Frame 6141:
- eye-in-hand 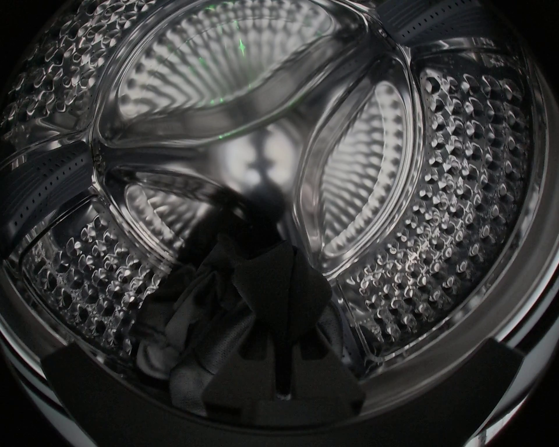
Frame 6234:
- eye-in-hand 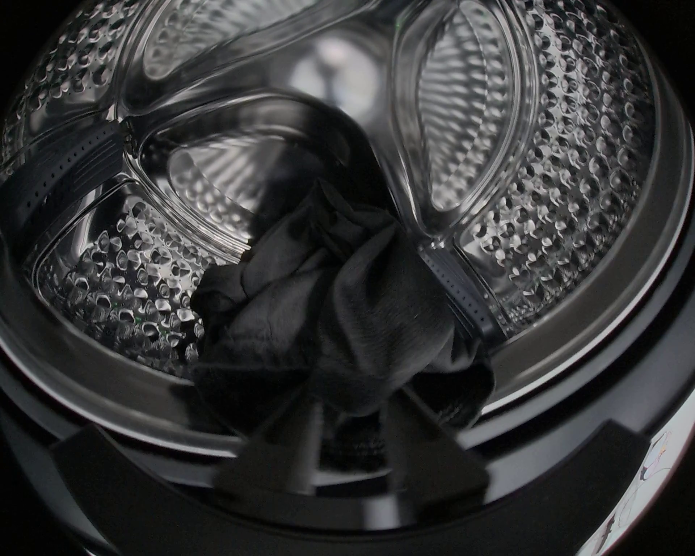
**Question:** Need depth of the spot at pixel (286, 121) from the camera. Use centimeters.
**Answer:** 13.2 centimetres

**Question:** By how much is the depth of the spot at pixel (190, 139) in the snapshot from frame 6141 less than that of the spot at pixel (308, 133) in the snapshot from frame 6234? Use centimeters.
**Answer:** 2.5 centimetres

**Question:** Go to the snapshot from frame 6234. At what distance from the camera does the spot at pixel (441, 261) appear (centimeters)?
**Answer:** 23.0 centimetres

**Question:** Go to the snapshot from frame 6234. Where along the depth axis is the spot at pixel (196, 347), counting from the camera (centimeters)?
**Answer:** 14.7 centimetres

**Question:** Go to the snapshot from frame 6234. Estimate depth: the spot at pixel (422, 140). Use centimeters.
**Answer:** 16.7 centimetres

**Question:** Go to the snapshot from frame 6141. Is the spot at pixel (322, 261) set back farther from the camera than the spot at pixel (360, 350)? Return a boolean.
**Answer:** true

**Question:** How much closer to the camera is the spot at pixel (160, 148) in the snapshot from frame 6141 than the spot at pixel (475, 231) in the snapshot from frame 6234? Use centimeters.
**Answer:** 11.2 centimetres

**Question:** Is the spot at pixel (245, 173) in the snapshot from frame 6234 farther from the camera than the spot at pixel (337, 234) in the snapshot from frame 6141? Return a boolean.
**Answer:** false

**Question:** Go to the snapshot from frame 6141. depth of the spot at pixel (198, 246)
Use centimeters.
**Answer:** 23.2 centimetres

